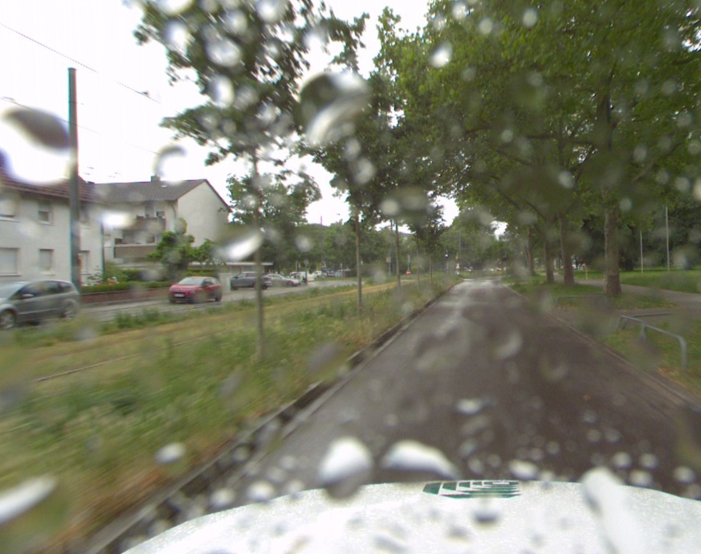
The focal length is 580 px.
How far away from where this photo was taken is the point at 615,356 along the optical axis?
9.05 metres

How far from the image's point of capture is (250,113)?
7408mm

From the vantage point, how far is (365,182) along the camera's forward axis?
1500cm

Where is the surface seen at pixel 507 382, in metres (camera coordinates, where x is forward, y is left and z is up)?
(7.40, -2.09, -1.36)

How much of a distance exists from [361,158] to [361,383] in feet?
27.4

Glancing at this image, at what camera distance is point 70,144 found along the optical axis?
30751mm

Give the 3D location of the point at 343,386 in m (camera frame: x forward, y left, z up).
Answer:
(7.81, 0.01, -1.41)

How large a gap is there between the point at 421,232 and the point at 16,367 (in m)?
21.6

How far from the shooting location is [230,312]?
84.2ft

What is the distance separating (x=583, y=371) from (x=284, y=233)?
2555 inches

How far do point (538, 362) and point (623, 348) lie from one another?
5.83 ft

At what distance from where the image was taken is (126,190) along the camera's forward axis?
67.2 meters

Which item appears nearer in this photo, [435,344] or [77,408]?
[77,408]

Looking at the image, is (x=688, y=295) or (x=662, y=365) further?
(x=688, y=295)

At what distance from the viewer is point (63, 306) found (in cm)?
2418

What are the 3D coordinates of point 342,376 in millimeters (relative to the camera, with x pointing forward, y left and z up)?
(8513, 14, -1382)

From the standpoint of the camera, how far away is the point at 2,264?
3442 centimetres

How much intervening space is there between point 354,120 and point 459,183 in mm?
29184

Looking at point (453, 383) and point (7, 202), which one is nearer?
point (453, 383)

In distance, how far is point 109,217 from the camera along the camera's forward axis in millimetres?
64563

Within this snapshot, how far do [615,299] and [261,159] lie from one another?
14.8m

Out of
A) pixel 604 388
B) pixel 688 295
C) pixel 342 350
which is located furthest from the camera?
pixel 688 295

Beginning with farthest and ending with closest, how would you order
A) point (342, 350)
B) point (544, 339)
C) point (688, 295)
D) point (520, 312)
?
point (688, 295) > point (520, 312) > point (544, 339) > point (342, 350)
